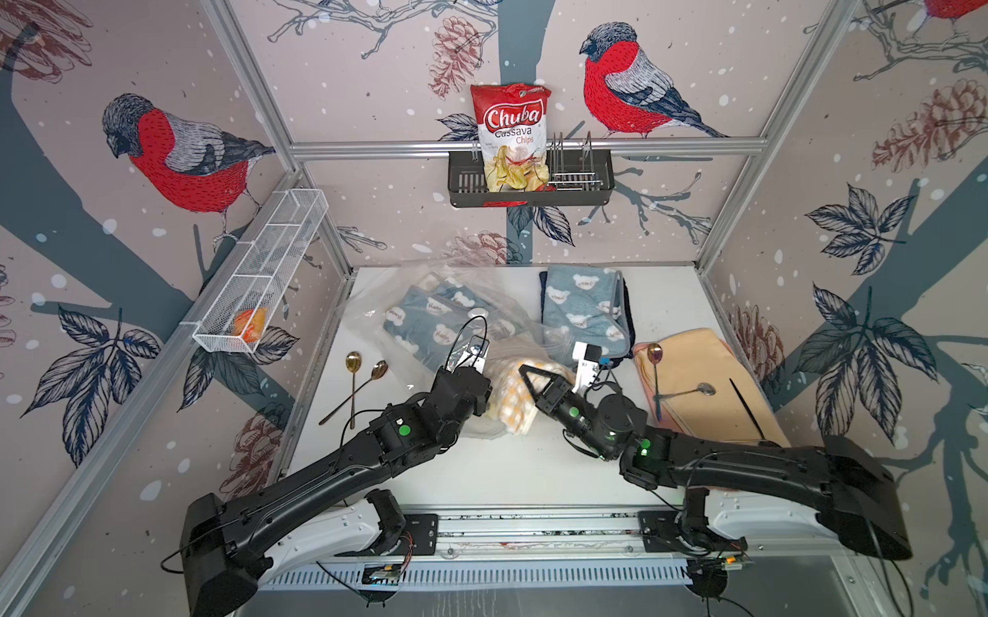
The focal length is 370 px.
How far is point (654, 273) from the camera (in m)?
1.21
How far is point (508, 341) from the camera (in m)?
0.95
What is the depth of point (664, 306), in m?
1.13
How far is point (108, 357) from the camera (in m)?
0.54
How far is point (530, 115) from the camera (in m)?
0.82
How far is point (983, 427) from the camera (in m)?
0.55
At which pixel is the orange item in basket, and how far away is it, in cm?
(251, 323), 67.6 cm
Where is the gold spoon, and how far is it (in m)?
(353, 360), 0.995 m
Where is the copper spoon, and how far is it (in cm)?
(380, 368), 98.1 cm
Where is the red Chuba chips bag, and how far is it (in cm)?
(511, 116), 83.1 cm
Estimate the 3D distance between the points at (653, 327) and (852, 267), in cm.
45.2
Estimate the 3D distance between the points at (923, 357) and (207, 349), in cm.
121.3
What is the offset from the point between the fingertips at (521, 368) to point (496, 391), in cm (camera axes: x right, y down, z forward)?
-4.6, 4.2, 0.1
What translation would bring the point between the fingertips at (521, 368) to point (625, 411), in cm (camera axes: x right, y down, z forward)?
14.1, 3.2, -15.3
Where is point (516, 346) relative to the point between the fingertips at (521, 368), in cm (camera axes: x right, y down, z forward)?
-0.2, -0.6, 26.1
